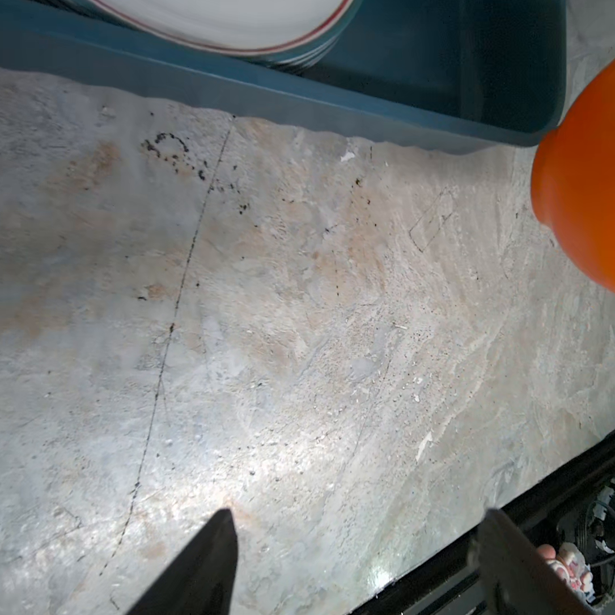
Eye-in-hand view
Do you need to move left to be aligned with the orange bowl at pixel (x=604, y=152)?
nope
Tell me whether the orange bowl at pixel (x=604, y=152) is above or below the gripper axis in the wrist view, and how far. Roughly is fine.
up by 71 millimetres
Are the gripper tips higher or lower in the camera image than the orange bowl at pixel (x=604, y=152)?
lower
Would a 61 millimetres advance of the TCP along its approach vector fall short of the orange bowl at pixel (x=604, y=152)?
yep
